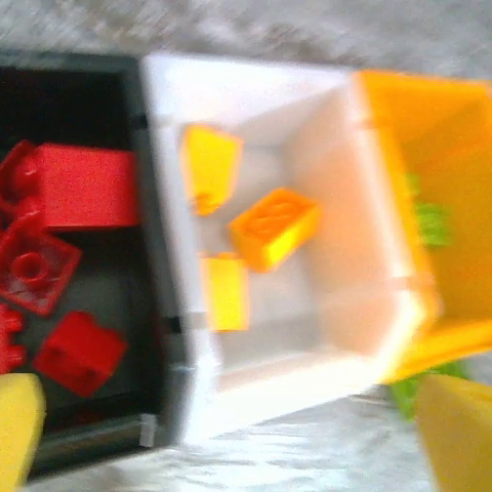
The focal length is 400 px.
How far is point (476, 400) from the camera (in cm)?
7.5
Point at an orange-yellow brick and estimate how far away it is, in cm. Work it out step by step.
Location: (269, 231)
Edge pixels: (257, 202), (294, 249)
Size in pixels = √((294 − 257)² + (249 − 202)²) = 60 px
Actual size ≈ 3.8 cm
Depth = focal length × actual size / size in pixels = 400 × 3.8 / 60 = 25.3 cm
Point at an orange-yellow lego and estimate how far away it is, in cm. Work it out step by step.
Location: (209, 151)
Edge pixels: (199, 214), (215, 130)
Size in pixels = √((215 − 199)² + (214 − 130)²) = 86 px
Actual size ≈ 5.1 cm
Depth = focal length × actual size / size in pixels = 400 × 5.1 / 86 = 23.7 cm
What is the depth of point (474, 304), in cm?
29.3
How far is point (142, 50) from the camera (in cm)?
27.5
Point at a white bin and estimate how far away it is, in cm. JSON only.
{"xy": [336, 313], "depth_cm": 25.1}
